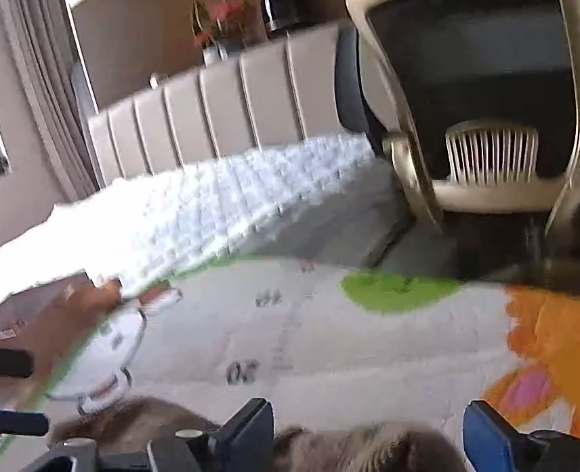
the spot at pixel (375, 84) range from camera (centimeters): 106.2
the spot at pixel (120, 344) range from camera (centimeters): 52.7
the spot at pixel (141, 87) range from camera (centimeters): 224.7
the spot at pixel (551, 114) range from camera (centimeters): 86.2
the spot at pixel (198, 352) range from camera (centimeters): 45.9
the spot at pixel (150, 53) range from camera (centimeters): 226.2
